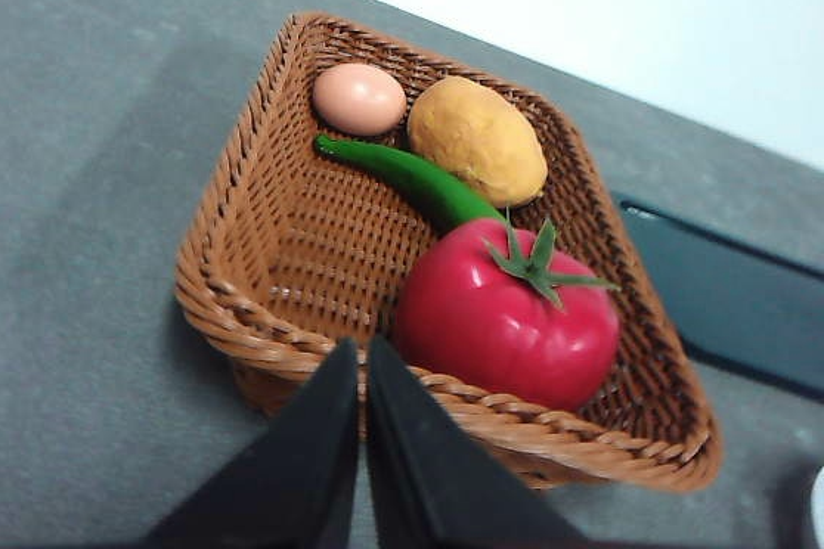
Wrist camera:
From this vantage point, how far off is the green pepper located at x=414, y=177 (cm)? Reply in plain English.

The green pepper located at x=414, y=177 lies at roughly 36.5 cm from the camera.

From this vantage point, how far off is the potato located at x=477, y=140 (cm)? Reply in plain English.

The potato located at x=477, y=140 lies at roughly 37.1 cm from the camera.

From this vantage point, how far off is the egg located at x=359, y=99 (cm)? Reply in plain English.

The egg located at x=359, y=99 lies at roughly 39.4 cm from the camera.

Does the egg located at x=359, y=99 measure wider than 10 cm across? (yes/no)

No

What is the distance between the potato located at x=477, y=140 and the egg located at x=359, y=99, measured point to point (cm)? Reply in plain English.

Taking depth into account, the potato located at x=477, y=140 and the egg located at x=359, y=99 are 7.4 cm apart.

